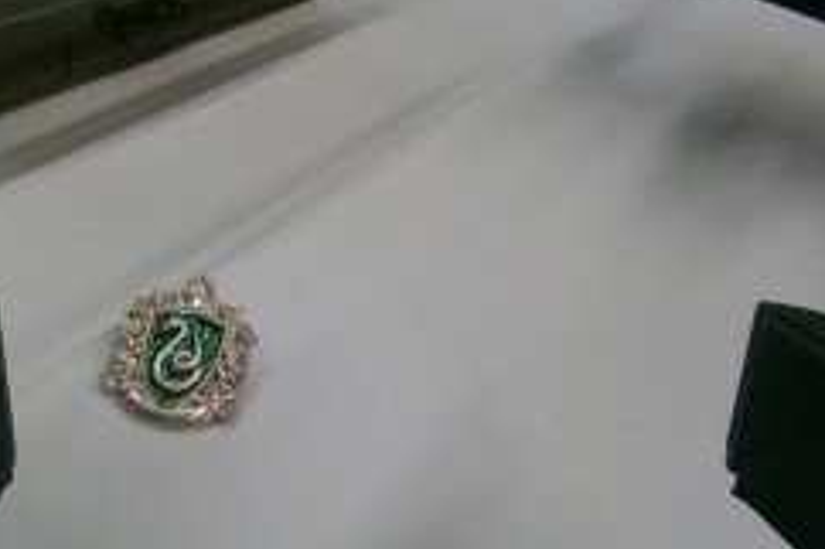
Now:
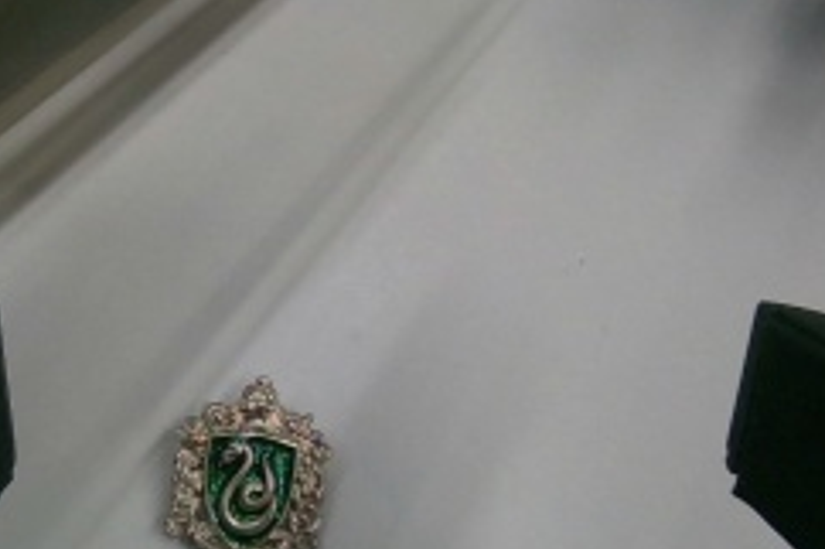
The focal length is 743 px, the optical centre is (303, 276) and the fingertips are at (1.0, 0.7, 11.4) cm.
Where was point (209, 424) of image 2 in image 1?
[155, 304]
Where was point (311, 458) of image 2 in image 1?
[238, 340]
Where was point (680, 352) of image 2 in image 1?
[582, 334]
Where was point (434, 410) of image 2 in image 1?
[357, 341]
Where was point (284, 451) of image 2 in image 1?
[214, 330]
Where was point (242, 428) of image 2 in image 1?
[182, 307]
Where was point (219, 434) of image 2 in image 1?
[162, 311]
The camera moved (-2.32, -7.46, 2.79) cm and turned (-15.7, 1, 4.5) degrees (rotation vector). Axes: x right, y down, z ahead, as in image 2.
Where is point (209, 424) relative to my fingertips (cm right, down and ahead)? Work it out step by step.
Match in image 1: (155, 304)
Lens distortion: small
Without the rotation = (155, 304) rotated by (15.7, -1, -4.5) degrees = (132, 110)
Parallax in y = 110 - 424 = -314 px
Pixels from centre = 110 - 276 = -166 px
Depth = (focal length * move down - pixels from centre * move ahead) / parallax = (743 * (-7.46) - (-166) * 2.79) / (-314) = (-5542.78 - (-463.14)) / (-314) = -5079.64 / (-314) = 16.2 cm
Right of the camera = (x - centre x) * depth / focal length = (209 - 303) * 16.2 / 743 = -2.0 cm
Down from the camera = (y - centre y) * depth / focal length = (424 - 276) * 16.2 / 743 = 3.2 cm
Offset = (right, down, depth) - fingertips = (-2.0, 3.2, 16.2) - (1.0, 0.7, 11.4) = (-3.0, 2.5, 4.8) cm
Between the fingers? no
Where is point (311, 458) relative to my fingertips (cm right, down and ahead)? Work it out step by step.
Match in image 1: (238, 340)
Lens distortion: small
Without the rotation = (238, 340) rotated by (15.7, -1, -4.5) degrees = (221, 140)
Parallax in y = 140 - 458 = -318 px
Pixels from centre = 140 - 276 = -136 px
Depth = (focal length * move down - pixels from centre * move ahead) / parallax = (743 * (-7.46) - (-136) * 2.79) / (-318) = (-5542.78 - (-379.44)) / (-318) = -5163.34 / (-318) = 16.2 cm
Right of the camera = (x - centre x) * depth / focal length = (311 - 303) * 16.2 / 743 = 0.2 cm
Down from the camera = (y - centre y) * depth / focal length = (458 - 276) * 16.2 / 743 = 4.0 cm
Offset = (right, down, depth) - fingertips = (0.2, 4.0, 16.2) - (1.0, 0.7, 11.4) = (-0.8, 3.3, 4.8) cm
Between the fingers? no
